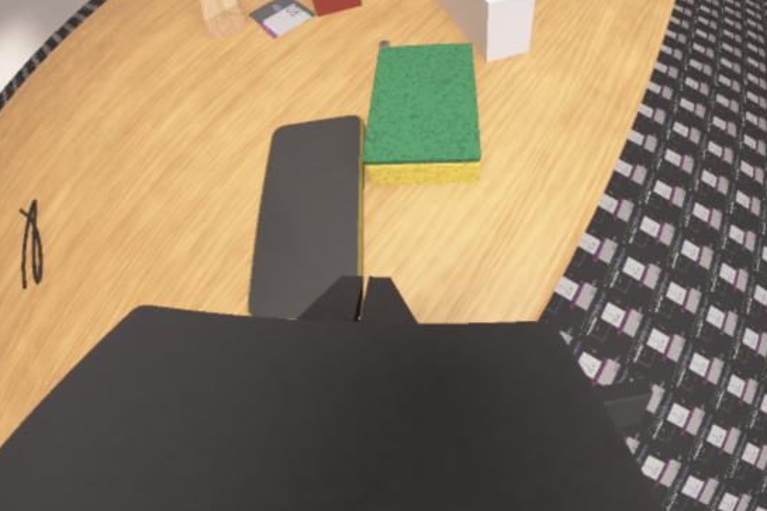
Operator: Which way must you shift to be aligned with the phone @ (308,216): left or right?
Robot: left
Operator: Which way must you shift to be aligned with the block @ (221,10): left or right?
Robot: left
Operator: Which way must you shift to be aligned with the card @ (280,16): left or right?
Robot: left
Operator: Which way must you shift to be aligned with the sponge @ (424,116): left or right?
Robot: right
